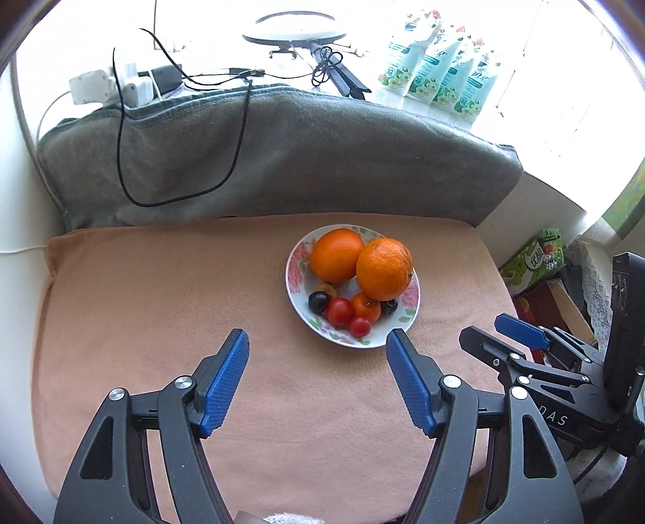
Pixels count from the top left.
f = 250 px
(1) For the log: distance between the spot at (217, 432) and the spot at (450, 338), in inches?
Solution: 12.8 in
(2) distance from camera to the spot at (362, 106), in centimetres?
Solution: 24.9 cm
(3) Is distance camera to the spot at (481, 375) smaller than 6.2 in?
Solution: no
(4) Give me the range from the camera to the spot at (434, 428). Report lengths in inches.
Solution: 2.3 in
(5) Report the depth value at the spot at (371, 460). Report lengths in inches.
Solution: 8.3 in
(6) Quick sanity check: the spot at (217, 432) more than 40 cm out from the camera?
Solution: no
